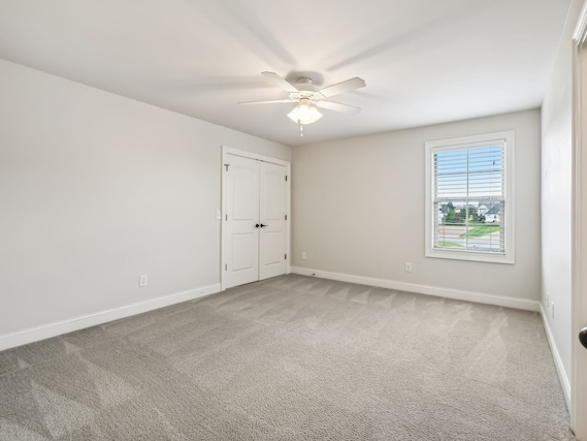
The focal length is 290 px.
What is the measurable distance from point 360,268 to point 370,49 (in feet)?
11.2

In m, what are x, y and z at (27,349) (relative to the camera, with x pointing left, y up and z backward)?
(2.30, -1.12, -2.61)

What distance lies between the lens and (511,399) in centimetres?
184

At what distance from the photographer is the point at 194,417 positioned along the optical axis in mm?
1743

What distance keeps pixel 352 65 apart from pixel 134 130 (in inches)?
101

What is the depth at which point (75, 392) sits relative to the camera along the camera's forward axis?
199 cm

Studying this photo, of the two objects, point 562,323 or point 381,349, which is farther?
point 381,349

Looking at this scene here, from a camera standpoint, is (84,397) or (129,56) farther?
(129,56)

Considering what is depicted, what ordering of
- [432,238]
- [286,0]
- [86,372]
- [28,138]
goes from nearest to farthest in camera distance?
[286,0], [86,372], [28,138], [432,238]

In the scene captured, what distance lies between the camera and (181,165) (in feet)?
12.9

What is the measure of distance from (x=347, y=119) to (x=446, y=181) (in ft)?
5.49

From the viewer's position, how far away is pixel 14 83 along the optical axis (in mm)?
2663

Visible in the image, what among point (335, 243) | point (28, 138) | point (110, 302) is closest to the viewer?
point (28, 138)

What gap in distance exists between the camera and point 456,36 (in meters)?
2.09

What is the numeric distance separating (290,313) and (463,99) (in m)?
3.16

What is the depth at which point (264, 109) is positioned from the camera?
3.63 m

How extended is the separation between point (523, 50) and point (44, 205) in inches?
171

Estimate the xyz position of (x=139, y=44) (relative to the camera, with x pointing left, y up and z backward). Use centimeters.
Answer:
(119, 137, -232)

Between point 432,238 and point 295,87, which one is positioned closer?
point 295,87

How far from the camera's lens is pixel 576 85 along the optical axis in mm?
1548

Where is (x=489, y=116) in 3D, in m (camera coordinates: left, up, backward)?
(-2.56, 1.36, -3.71)

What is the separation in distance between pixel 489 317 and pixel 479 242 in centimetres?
104

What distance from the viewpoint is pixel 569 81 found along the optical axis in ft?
5.65
